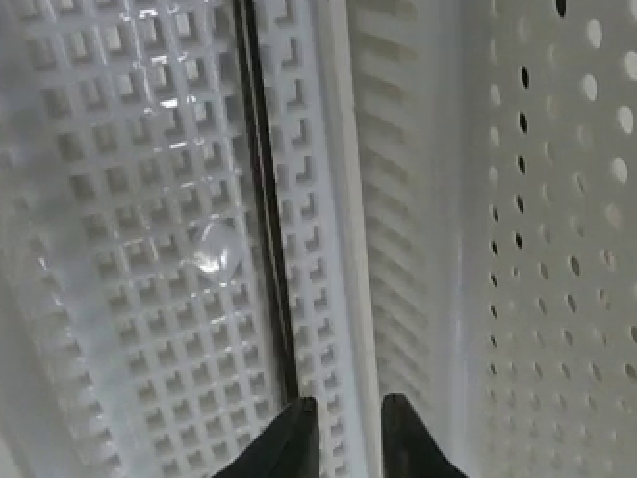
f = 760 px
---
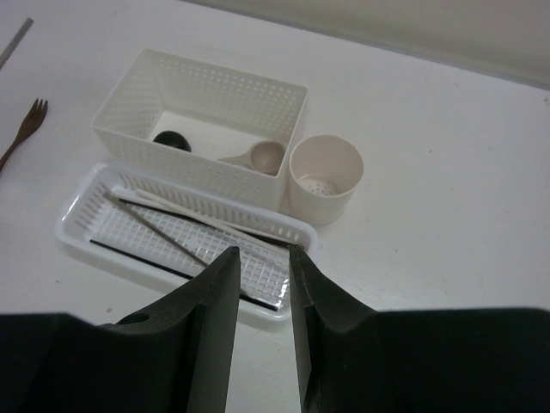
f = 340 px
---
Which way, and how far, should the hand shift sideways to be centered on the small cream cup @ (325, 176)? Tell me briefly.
Something like 67 millimetres to the right.
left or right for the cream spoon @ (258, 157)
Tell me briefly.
From what I can see, left.
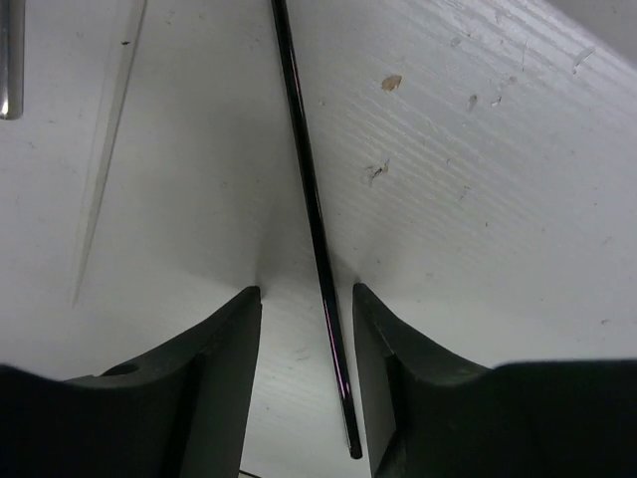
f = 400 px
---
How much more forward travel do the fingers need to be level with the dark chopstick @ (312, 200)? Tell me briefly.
Approximately 14 millimetres.
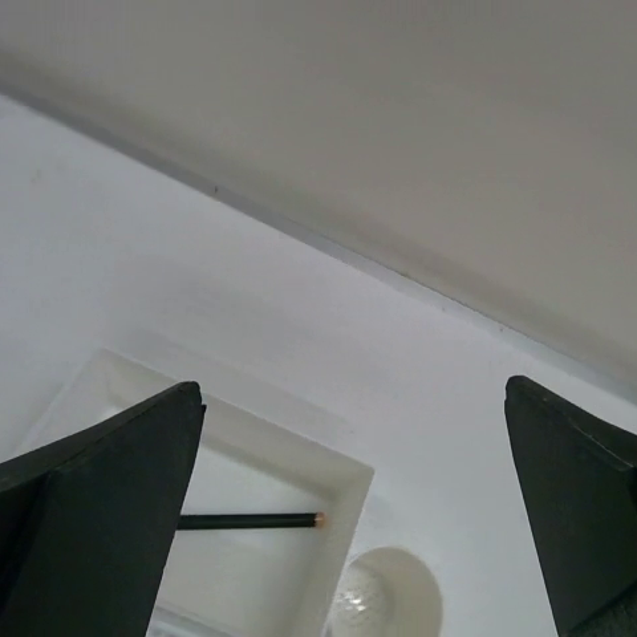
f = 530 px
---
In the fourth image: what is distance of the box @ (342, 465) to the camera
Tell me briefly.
Roughly 362 millimetres from the viewpoint.
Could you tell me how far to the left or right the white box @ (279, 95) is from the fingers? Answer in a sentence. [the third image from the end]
My estimate is 10 millimetres to the right.
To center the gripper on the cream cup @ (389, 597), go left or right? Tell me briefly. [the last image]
Looks like right.
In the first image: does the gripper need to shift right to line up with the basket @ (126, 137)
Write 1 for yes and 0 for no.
0
